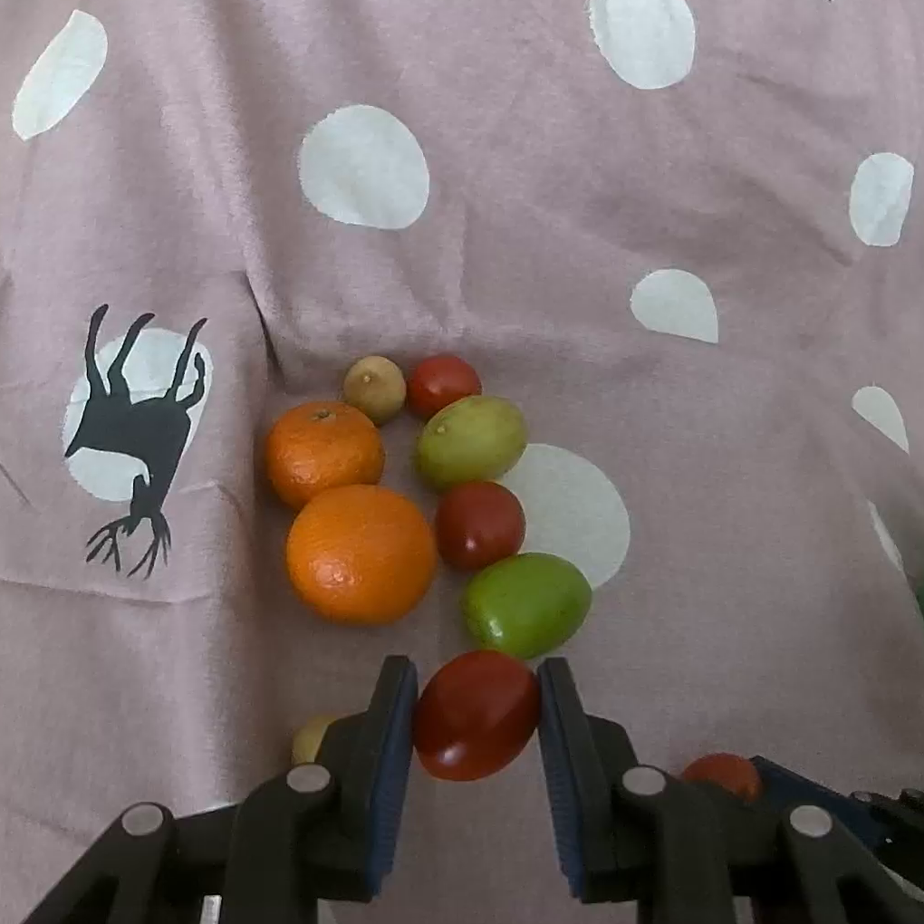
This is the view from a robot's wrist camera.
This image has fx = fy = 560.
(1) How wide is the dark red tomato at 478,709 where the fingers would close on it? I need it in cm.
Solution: 2.3 cm
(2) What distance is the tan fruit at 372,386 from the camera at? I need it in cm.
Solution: 20.1 cm
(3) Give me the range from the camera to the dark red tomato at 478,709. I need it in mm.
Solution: 105 mm
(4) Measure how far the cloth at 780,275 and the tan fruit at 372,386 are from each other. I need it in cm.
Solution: 26.7 cm
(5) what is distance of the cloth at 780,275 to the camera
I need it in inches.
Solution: 11.3 in
